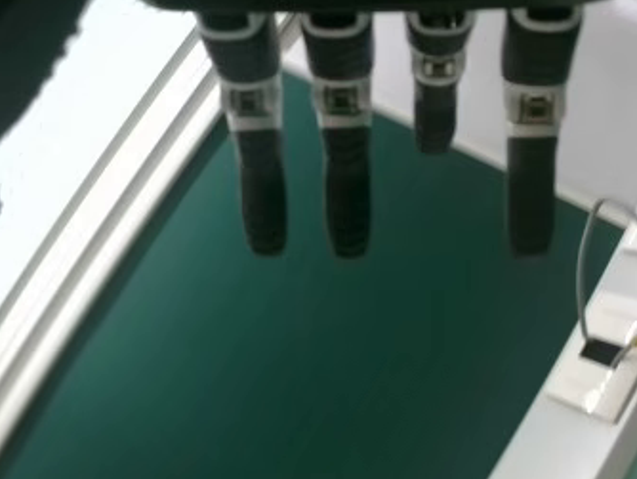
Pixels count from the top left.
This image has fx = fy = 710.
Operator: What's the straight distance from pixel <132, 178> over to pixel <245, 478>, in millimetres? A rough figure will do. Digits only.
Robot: 386
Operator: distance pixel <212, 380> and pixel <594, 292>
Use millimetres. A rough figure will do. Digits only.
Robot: 411
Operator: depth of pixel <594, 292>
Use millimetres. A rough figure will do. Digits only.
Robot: 667
